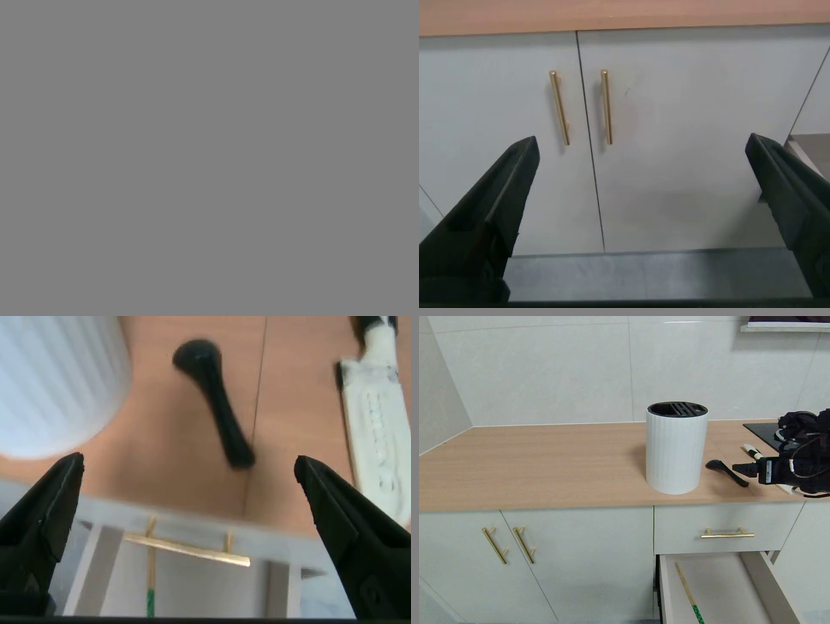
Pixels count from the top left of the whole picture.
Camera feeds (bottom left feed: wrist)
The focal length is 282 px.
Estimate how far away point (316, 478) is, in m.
0.10
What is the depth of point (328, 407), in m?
0.25
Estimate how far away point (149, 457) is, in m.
0.23
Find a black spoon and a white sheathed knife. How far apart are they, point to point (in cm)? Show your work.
Black spoon: pixel (215, 401), depth: about 23.5 cm
White sheathed knife: pixel (379, 410), depth: about 22.6 cm
Gap across the image: about 13.2 cm
Depth gap = 23.5 - 22.6 = 0.9 cm
Distance = sqrt(gap across the image^2 + depth gap^2) = sqrt(13.2^2 + 0.9^2) = 13.2 cm
